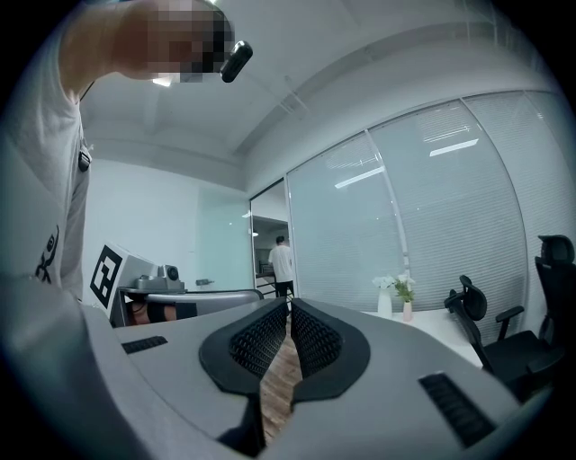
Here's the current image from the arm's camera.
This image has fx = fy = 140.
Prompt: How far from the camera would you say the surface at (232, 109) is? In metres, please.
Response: Around 1.693m.

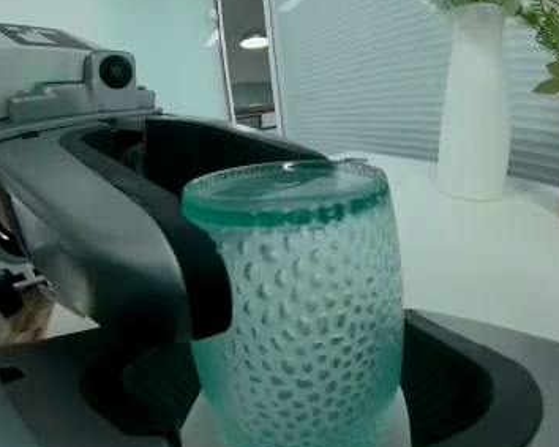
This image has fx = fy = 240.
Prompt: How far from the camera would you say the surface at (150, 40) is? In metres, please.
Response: Around 1.411m.

